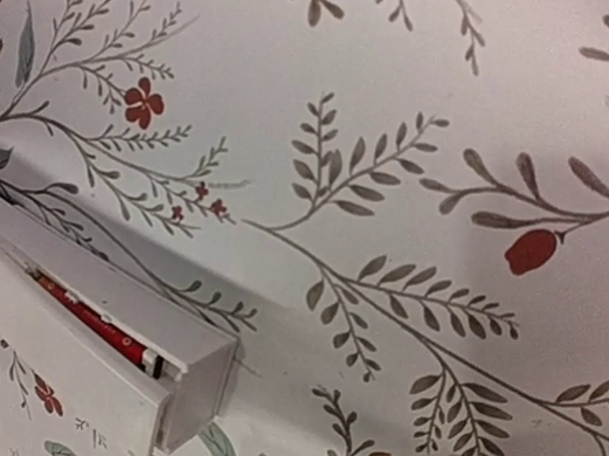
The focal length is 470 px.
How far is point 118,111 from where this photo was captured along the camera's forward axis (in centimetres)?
12.3

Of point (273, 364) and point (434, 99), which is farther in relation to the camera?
point (273, 364)

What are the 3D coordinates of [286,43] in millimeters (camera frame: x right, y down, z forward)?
(-4, -42, 99)

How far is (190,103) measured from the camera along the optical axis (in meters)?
0.112

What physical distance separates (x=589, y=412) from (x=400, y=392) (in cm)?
4.3

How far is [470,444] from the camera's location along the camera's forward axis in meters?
0.093

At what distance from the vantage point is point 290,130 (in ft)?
0.334

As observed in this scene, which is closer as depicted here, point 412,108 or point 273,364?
point 412,108

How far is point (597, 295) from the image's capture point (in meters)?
0.079

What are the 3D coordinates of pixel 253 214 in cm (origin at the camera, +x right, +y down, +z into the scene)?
(-1.2, -0.3, 10.8)

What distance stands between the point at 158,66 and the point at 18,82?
0.071m

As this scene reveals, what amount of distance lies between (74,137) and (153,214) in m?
0.041

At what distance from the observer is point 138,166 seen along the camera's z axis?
0.399 feet

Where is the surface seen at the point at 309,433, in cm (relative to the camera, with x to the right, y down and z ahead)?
(0.2, 5.1, 10.9)

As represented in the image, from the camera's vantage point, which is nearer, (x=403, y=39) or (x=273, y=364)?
(x=403, y=39)

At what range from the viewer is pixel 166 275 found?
0.400 ft

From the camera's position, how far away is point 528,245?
84mm

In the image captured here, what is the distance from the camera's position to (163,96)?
115 millimetres

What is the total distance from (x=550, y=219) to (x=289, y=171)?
0.184ft
